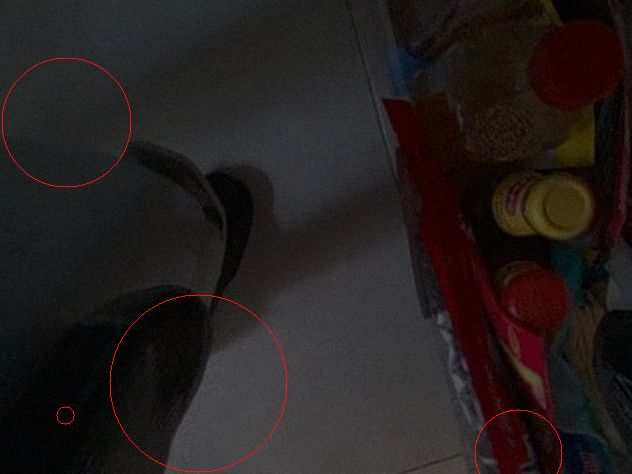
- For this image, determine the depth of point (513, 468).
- Close to 29.7 centimeters.
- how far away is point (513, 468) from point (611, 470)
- Estimated: 4.6 centimeters.
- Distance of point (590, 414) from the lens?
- It's about 28.9 centimeters away.
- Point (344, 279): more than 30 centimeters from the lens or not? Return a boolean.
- true
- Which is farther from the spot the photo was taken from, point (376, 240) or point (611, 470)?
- point (376, 240)
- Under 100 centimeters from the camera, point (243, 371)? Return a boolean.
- true
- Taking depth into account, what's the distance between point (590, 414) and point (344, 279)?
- Close to 37.1 centimeters.
